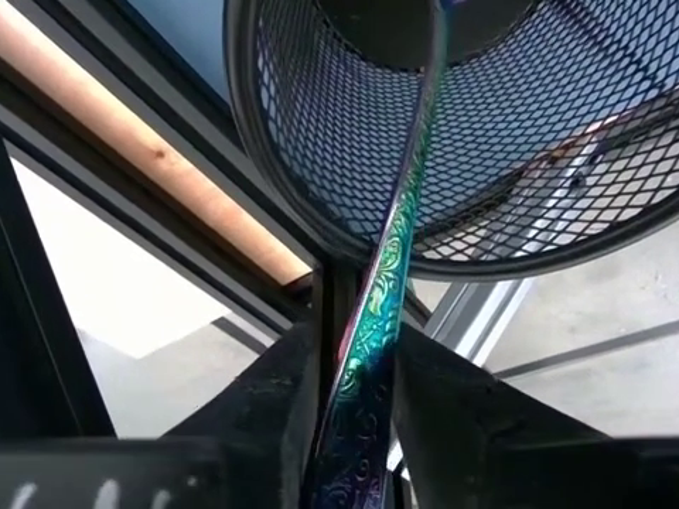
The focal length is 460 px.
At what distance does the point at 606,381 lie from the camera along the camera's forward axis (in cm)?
159.3

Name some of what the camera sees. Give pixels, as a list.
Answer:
- purple-teal spoon [389,276]
- mesh basket [538,156]

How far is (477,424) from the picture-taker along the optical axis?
0.213ft

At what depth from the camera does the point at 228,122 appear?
167 mm

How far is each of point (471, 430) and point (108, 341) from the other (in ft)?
0.91

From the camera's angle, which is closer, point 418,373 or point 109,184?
point 418,373

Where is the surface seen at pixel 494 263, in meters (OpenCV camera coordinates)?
(0.032, 0.002, 0.098)

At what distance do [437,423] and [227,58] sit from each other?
6.8 cm

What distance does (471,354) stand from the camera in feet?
0.54

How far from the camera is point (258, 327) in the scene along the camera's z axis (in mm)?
236

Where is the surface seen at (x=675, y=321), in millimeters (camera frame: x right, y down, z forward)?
(958, 193, 1348)

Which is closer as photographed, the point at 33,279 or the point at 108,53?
the point at 33,279

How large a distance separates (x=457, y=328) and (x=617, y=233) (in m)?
0.08

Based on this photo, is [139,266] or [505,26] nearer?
[505,26]

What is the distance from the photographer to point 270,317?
23.0cm

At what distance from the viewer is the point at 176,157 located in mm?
185

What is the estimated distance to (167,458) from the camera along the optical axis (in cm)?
3.4
